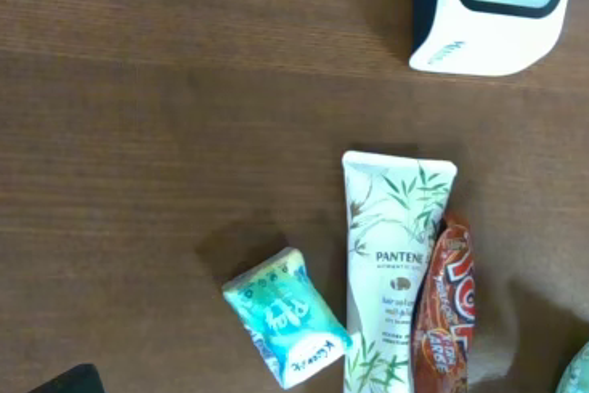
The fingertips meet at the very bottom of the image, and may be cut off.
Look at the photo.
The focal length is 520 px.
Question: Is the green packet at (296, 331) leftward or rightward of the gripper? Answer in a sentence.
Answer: Relative to the end effector, the green packet at (296, 331) falls on the left.

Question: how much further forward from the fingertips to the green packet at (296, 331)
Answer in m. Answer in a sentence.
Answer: The along-axis distance from the fingertips to the green packet at (296, 331) works out to 0.175 m.

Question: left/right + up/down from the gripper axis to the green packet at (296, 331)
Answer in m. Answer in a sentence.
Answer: The sideways and vertical offset from the gripper's axis to the green packet at (296, 331) is 0.042 m to the left and 0.131 m down.

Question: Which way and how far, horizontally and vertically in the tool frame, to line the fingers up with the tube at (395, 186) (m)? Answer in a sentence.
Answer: The in-plane displacement from the gripper axis to the tube at (395, 186) amounts to 0.018 m to the right and 0.066 m down.

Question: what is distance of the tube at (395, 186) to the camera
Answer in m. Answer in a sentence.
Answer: The tube at (395, 186) lies at roughly 0.339 m from the camera.

